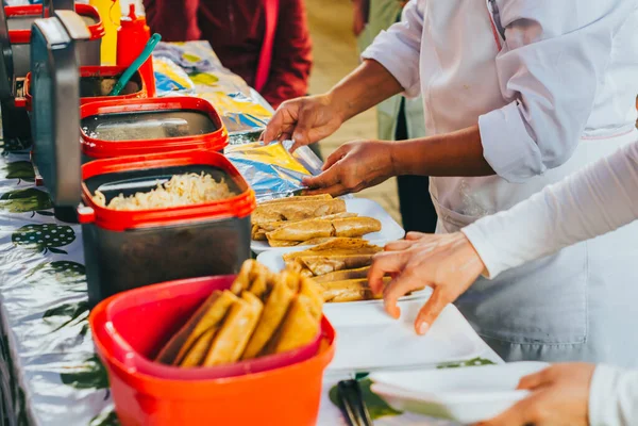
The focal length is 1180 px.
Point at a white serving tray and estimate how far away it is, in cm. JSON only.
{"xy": [398, 337], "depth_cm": 130.6}
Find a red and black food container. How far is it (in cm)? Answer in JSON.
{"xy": [161, 229], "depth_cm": 124.3}
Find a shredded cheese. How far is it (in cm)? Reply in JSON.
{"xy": [171, 194], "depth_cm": 131.5}
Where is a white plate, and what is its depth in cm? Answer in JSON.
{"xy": [279, 264], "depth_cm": 145.9}
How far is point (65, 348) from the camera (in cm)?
130.6
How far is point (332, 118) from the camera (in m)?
1.909
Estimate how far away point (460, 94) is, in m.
1.662
